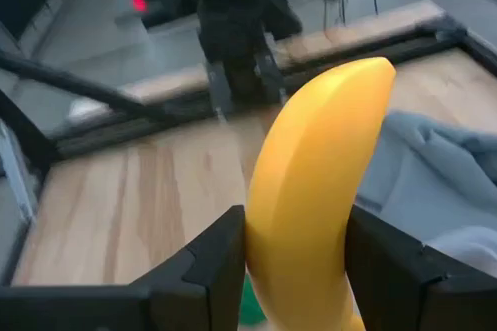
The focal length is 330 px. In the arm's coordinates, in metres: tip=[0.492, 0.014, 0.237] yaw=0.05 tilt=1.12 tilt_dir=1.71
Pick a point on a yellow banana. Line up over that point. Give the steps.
Yellow banana: at (316, 209)
Where the gripper would land: (293, 216)
Gap right in the image ≈ 0.007 m
Gap up in the image ≈ -0.010 m (as if seen from straight overhead; perspective puts the point's pixel above the landing spot)
Image right, in the arm's axes = (cos(yaw), sin(yaw)) = (cos(0.05), sin(0.05)) = (0.999, 0.050)
Image up, in the arm's axes = (-sin(yaw), cos(yaw)) = (-0.050, 0.999)
Move = gap right · image right + gap up · image up = 0.007 · (0.999, 0.050) + (-0.010) · (-0.050, 0.999) = (0.007, -0.010) m
Goal = tip + move = (0.492, 0.014) + (0.007, -0.010) = (0.499, 0.004) m
Distance to move = √(0.007² + (-0.010)²) = 0.012 m
Lined up before moving (within 0.02 m)? 0.012 < 0.02, so yes
